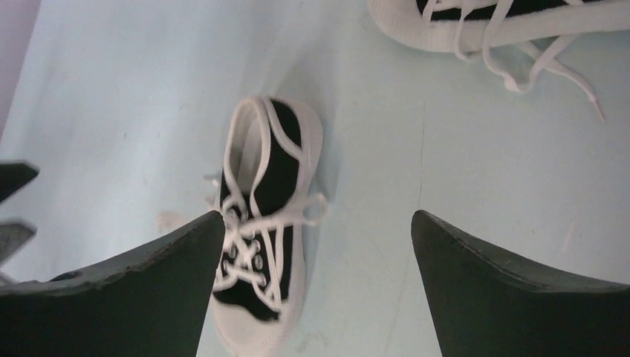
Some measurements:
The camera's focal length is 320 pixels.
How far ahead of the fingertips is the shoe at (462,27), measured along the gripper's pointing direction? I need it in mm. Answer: about 174 mm
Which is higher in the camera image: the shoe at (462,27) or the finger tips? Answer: the shoe at (462,27)
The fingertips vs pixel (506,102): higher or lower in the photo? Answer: lower
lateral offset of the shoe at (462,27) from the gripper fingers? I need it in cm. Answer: 11.7 cm to the right
